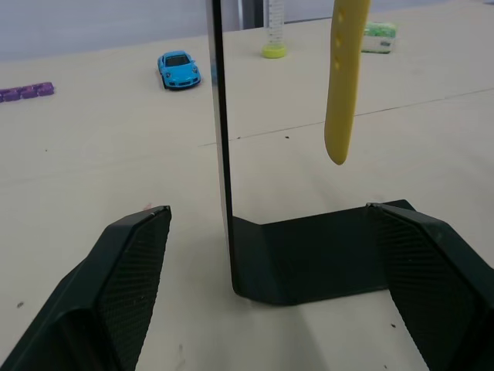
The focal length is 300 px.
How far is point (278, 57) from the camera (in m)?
0.436
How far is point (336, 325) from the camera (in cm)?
13.0
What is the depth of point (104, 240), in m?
0.070
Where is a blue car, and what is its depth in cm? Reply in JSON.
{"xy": [180, 67], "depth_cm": 36.9}
